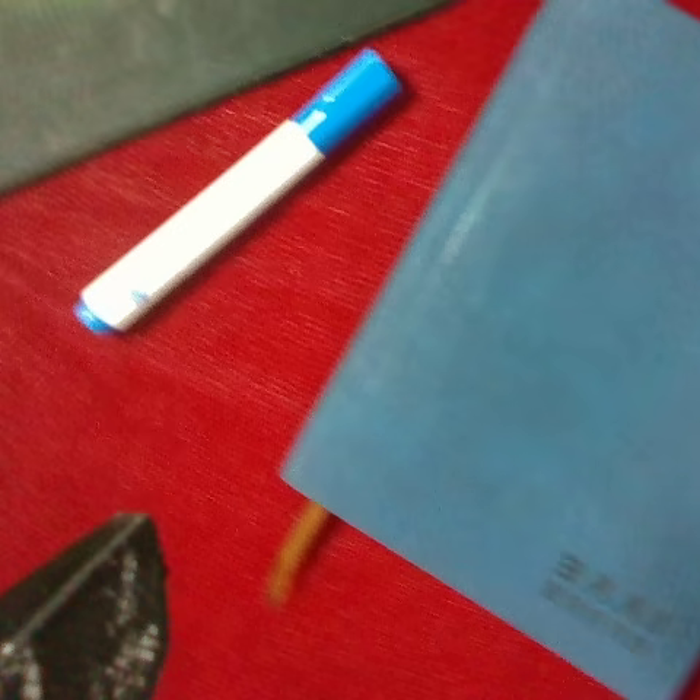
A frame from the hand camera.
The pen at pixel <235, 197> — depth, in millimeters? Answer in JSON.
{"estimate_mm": 317}
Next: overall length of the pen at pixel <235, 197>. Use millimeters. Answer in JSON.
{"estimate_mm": 143}
